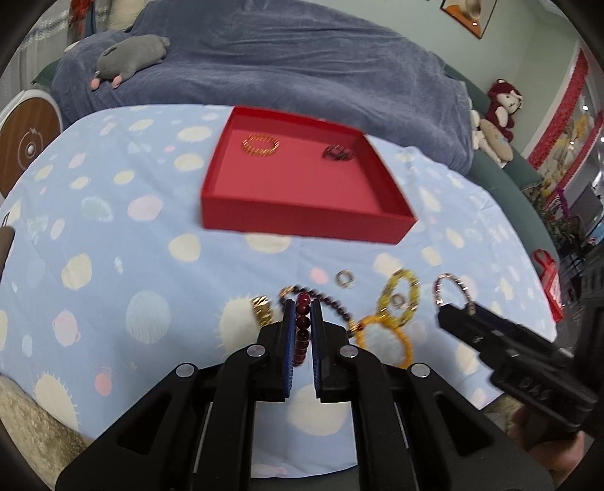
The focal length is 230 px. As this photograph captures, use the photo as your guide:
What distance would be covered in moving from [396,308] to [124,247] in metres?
0.29

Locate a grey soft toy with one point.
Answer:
[128,60]

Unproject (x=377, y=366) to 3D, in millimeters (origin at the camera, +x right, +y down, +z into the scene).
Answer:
(25, 40, 67)

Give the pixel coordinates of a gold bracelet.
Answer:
(261,145)

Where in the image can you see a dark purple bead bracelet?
(332,302)

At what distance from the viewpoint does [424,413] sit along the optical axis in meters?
0.04

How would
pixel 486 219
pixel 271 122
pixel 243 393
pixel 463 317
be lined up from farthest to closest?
pixel 486 219 → pixel 271 122 → pixel 463 317 → pixel 243 393

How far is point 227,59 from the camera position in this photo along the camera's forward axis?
863 millimetres

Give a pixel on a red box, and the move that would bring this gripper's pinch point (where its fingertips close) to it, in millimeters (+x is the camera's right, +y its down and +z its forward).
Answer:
[302,223], offset (0, -57, 105)

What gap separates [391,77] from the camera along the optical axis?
1007mm

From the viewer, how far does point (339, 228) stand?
0.25m

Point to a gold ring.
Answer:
(262, 311)

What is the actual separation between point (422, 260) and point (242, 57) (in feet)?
4.04

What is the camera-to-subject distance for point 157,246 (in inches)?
7.89

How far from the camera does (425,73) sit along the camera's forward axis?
1.05 metres

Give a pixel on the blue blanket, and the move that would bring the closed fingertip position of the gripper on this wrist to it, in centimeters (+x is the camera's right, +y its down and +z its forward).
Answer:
(302,68), offset (0.0, -92.7, 79.6)

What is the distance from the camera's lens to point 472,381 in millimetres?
190

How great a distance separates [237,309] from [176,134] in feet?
1.07

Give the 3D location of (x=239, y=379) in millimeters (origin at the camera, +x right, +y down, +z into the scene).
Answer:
(-19, 41, 61)

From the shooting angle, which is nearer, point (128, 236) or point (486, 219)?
point (128, 236)

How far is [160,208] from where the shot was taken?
0.747ft

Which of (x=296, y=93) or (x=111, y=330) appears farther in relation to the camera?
(x=296, y=93)

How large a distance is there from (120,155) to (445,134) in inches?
55.29
